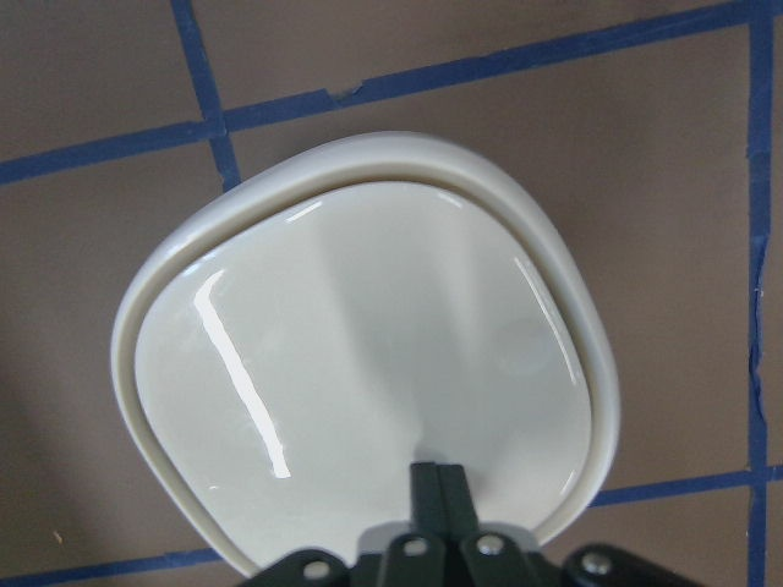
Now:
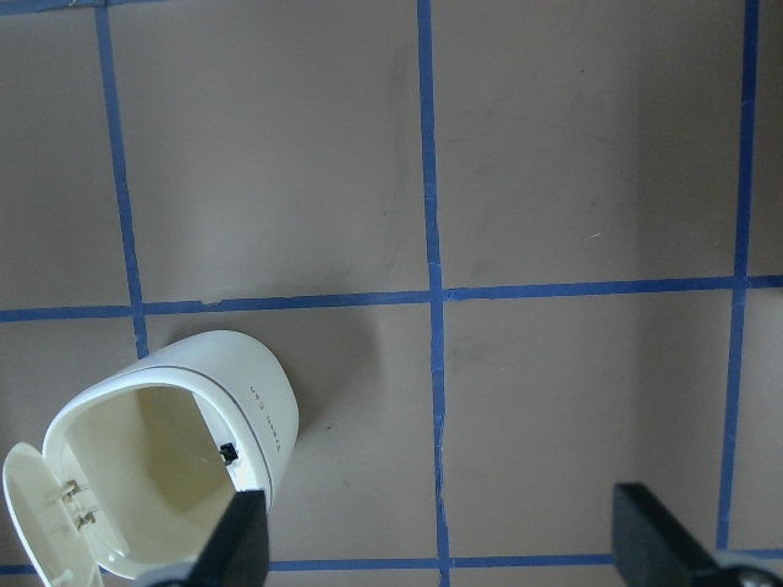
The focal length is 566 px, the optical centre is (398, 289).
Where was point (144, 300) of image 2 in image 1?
[225, 104]
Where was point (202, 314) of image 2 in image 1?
[330, 115]
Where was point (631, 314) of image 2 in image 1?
out of view
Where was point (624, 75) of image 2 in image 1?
out of view
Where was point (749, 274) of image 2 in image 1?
out of view
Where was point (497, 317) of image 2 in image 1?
out of view
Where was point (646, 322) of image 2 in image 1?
out of view
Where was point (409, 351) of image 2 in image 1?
[707, 126]
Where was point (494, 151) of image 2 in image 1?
out of view
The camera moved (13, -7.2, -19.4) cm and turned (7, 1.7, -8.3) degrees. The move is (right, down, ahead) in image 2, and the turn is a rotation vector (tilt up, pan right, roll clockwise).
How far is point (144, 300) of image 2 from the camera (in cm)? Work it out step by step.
Match in image 1: (225, 104)
Lens distortion: small
Corrected for the turn = (225, 104) rotated by (-7, -1.7, 8.3) degrees = (236, 153)
Shift in y = 153 - 300 = -147 px
Pixels from centre = 153 - 289 = -136 px
Depth = (focal length * move down - pixels from centre * move ahead) / shift = (566 * (-7.2) - (-136) * (-19.4)) / (-147) = (-4075.2 - 2638.4) / (-147) = -6713.6 / (-147) = 45.7 cm
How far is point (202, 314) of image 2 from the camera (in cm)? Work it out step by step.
Match in image 1: (330, 115)
Lens distortion: small
Corrected for the turn = (330, 115) rotated by (-7, -1.7, 8.3) degrees = (336, 179)
Shift in y = 179 - 314 = -135 px
Pixels from centre = 179 - 289 = -110 px
Depth = (focal length * move down - pixels from centre * move ahead) / shift = (566 * (-7.2) - (-110) * (-19.4)) / (-135) = (-4075.2 - 2134) / (-135) = -6209.2 / (-135) = 46.0 cm
